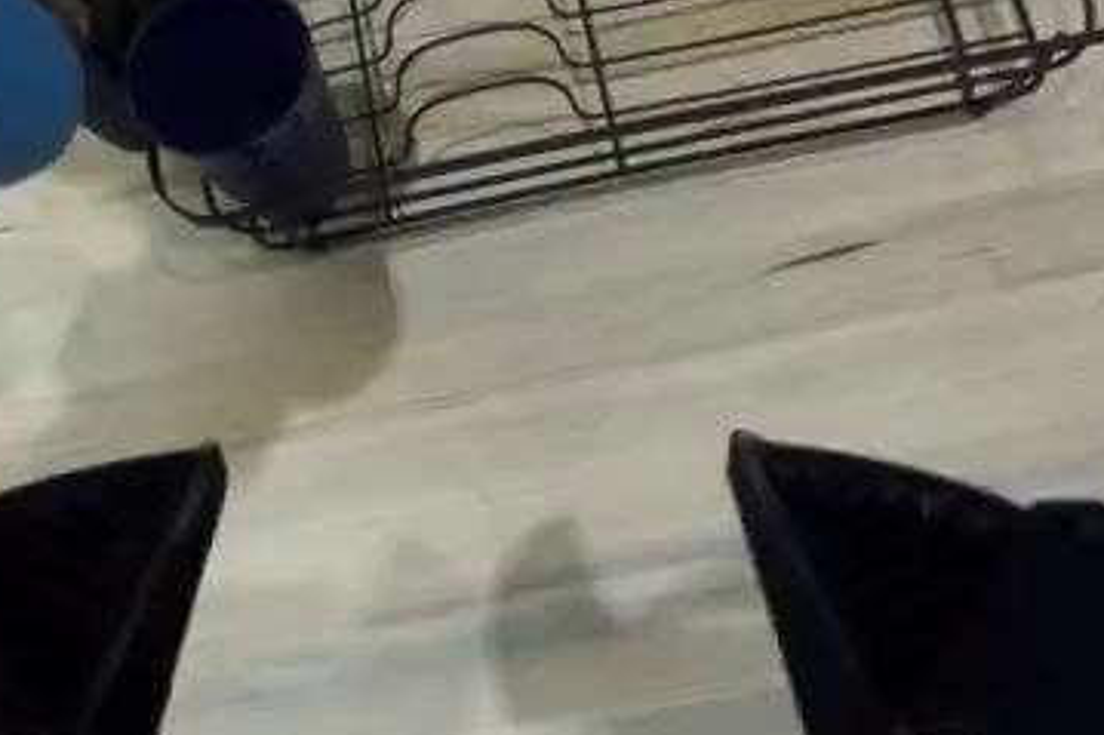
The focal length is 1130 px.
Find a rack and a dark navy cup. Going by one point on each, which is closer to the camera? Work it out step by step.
Rack: at (573, 41), depth ≈ 54.8 cm
Dark navy cup: at (222, 78), depth ≈ 47.1 cm
Depths: 47.1 < 54.8
Closer: dark navy cup
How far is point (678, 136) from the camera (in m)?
0.53
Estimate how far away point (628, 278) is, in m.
0.52
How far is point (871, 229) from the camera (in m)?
0.51
